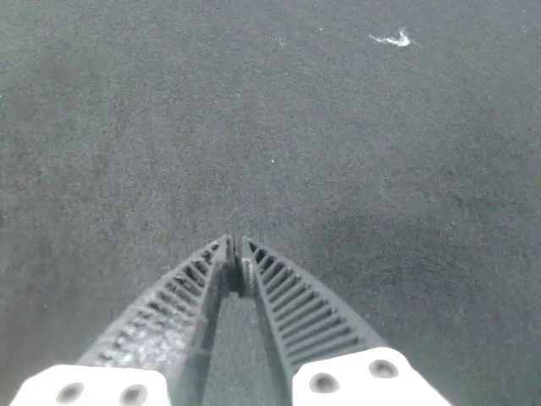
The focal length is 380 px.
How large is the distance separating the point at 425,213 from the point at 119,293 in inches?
6.08

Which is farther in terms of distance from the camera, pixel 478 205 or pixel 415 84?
pixel 415 84

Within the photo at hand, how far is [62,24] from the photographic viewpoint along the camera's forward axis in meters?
0.257

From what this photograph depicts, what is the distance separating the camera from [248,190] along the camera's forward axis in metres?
0.202

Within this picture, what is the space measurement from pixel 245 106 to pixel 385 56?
0.292 feet

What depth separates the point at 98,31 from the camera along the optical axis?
0.828ft

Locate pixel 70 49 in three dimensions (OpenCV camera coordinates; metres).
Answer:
(-0.125, -0.095, 0.248)

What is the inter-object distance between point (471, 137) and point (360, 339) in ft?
0.527

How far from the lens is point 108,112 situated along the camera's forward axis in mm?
227

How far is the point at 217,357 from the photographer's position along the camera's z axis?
17.2 centimetres

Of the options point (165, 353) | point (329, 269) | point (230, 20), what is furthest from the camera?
point (230, 20)

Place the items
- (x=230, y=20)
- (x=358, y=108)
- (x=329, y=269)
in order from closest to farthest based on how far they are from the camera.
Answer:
(x=329, y=269), (x=358, y=108), (x=230, y=20)

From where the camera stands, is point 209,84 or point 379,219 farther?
point 209,84

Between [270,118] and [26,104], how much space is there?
0.149 metres

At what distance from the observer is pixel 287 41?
239 millimetres

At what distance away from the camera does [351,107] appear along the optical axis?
21.7 centimetres

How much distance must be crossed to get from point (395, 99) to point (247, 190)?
9.9 cm

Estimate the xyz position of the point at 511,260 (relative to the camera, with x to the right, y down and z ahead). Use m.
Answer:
(0.115, 0.030, 0.180)

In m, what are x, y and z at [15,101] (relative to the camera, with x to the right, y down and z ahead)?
(-0.152, -0.058, 0.234)

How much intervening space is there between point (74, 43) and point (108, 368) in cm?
23.6

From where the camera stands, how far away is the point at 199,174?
0.680 feet

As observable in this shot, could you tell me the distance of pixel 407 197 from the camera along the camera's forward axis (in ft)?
0.639

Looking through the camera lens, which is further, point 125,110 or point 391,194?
point 125,110
